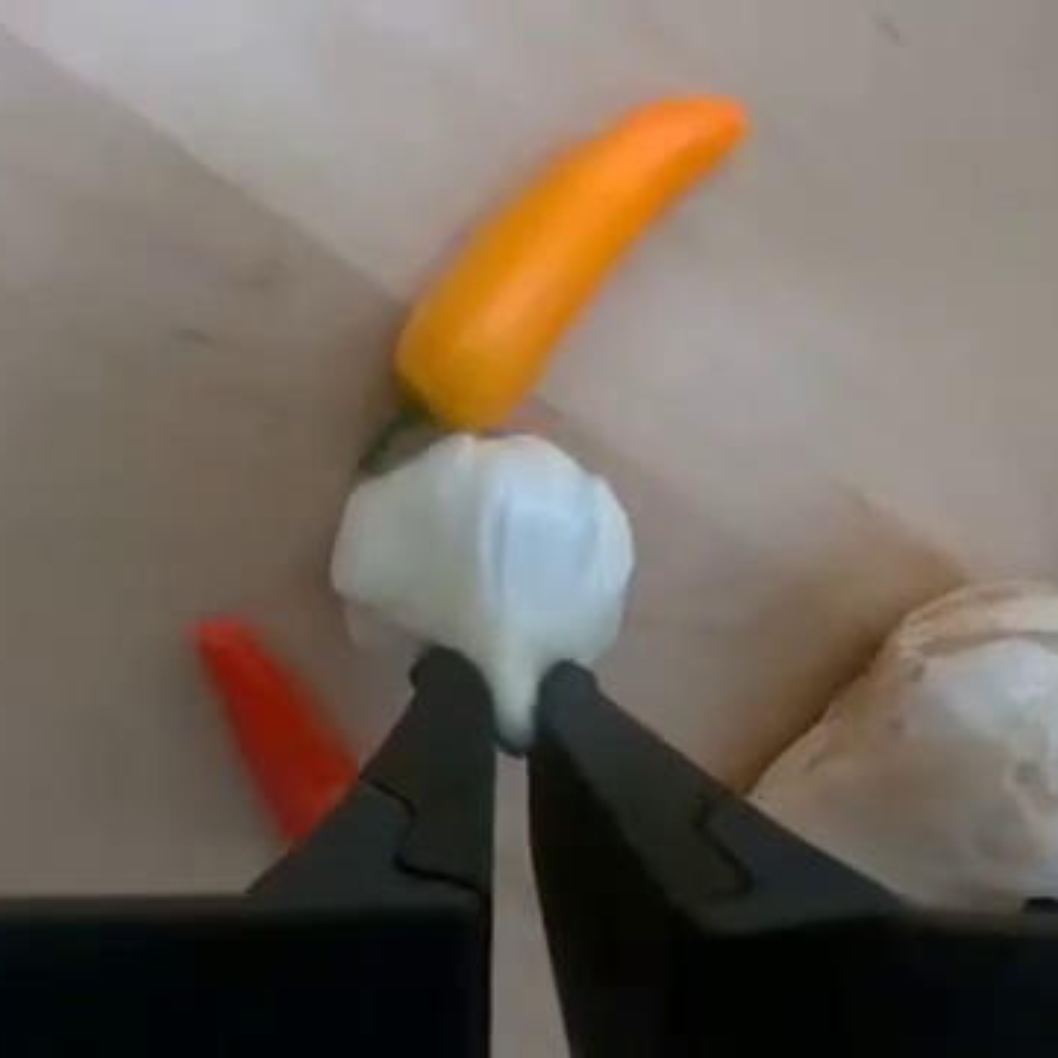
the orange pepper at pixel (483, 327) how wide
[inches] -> Close to 0.5 in.
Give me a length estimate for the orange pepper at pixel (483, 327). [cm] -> 5.0 cm or so.
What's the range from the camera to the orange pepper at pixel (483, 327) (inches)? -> Its depth is about 4.4 in.
